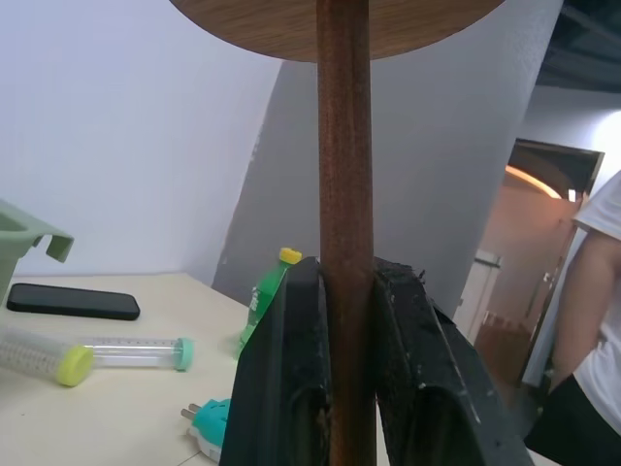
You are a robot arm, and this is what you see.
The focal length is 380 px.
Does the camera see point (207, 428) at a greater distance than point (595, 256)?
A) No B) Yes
A
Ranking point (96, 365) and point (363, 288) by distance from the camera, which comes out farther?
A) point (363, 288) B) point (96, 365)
B
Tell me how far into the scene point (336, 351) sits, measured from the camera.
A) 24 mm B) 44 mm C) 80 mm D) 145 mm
C
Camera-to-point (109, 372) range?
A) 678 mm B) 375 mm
B
